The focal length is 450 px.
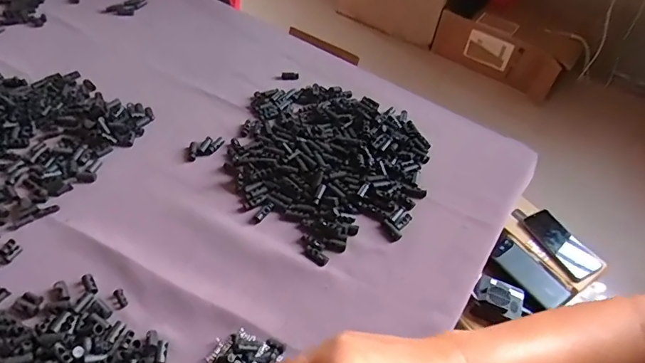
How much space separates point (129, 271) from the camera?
1.335 feet

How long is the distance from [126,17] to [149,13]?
0.037m

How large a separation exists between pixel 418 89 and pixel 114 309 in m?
1.754

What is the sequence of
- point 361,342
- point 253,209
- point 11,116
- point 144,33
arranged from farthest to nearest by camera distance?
1. point 144,33
2. point 11,116
3. point 253,209
4. point 361,342

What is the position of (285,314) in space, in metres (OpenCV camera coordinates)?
(-0.033, 0.117, 0.394)

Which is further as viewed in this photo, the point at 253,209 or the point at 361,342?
the point at 253,209

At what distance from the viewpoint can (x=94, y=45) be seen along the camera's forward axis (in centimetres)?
65.6

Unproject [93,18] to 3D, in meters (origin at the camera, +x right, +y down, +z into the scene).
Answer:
(-0.363, -0.259, 0.709)

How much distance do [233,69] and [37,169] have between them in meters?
0.291

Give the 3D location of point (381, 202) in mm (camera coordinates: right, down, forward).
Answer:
(64, 23, 488)

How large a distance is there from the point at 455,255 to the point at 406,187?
95 millimetres

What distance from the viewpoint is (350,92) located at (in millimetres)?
628

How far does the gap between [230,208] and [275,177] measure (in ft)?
0.199

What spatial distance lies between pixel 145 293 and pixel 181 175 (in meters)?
0.149

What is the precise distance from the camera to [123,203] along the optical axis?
0.466m

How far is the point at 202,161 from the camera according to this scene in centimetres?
51.4

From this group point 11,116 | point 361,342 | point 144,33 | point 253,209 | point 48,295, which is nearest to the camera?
point 361,342

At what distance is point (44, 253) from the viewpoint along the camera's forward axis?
1.362 feet

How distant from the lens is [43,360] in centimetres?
34.3

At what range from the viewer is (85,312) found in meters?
0.377

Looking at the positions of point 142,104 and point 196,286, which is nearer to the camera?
point 196,286

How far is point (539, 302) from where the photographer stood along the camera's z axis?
833 millimetres
